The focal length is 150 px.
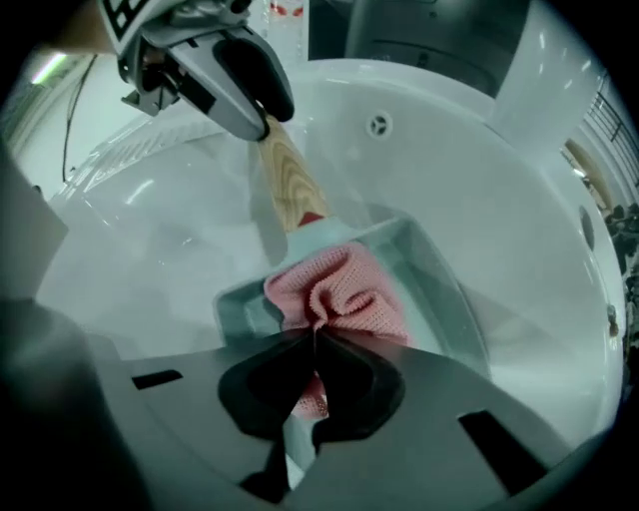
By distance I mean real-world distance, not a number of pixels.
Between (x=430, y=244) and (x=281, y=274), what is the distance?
0.398ft

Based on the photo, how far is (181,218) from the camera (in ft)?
0.45

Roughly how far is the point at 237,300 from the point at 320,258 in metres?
0.07

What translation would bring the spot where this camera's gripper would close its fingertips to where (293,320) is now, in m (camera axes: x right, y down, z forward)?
(-0.012, -0.002, 0.000)

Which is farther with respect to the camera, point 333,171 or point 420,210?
point 333,171

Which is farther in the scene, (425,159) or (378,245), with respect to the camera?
(378,245)

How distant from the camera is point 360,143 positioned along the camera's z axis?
0.12 meters

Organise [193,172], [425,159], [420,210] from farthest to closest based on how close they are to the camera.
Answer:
[193,172] → [420,210] → [425,159]

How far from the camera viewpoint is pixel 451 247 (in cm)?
9.4

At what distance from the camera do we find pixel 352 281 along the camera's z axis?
0.10 m

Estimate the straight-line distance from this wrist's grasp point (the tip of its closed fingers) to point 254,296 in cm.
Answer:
4.7

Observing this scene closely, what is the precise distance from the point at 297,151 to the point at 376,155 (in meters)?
0.07

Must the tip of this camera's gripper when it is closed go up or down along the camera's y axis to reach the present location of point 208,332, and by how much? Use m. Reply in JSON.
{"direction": "down", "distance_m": 0.022}

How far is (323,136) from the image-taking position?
6.16 inches

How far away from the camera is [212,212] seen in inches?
5.99

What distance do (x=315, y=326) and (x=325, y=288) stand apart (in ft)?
0.10

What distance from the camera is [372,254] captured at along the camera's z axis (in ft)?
0.45

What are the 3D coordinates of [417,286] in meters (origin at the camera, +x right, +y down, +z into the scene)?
(0.094, 0.032, 0.126)

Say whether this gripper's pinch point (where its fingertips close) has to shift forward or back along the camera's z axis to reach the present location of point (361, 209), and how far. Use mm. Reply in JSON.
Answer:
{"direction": "forward", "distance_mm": 51}

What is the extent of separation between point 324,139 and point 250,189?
110mm

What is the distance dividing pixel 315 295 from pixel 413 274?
0.10 metres

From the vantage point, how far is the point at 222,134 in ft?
0.39

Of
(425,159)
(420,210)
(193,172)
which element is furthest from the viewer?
(193,172)

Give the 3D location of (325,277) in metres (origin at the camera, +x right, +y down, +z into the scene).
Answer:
(0.005, 0.018, 0.104)

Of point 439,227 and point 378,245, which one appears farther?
point 378,245

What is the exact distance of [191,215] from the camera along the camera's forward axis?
142 mm

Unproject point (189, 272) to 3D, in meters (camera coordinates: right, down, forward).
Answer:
(-0.144, 0.023, 0.137)
